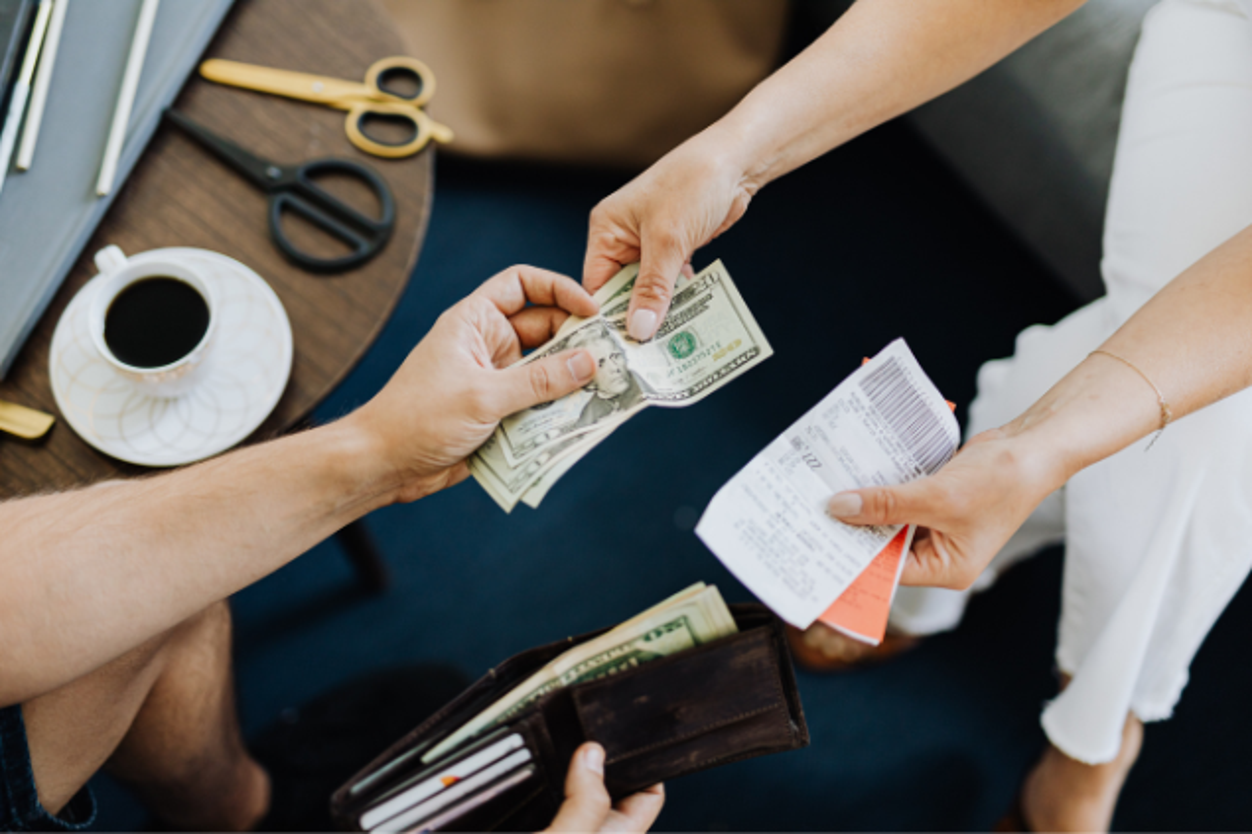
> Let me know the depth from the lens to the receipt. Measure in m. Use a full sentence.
The distance between the lens and the receipt is 0.489 metres.
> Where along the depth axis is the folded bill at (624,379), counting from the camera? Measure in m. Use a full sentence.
Seen from the camera, the folded bill at (624,379) lies at a depth of 0.510 metres.
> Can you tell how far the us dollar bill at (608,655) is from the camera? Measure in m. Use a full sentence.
From the viewpoint of this photo, the us dollar bill at (608,655) is 0.496 metres away.
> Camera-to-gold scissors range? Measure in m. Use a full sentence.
The distance from the camera to the gold scissors comes out to 0.550 metres.
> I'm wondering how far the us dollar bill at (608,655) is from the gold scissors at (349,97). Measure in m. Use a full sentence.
The direct distance between the gold scissors at (349,97) and the us dollar bill at (608,655) works out to 0.340 metres.
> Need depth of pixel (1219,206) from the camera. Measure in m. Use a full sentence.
In this image, the depth of pixel (1219,206) is roughly 0.527 metres.
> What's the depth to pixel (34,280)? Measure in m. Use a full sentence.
The image puts pixel (34,280) at a depth of 0.491 metres.
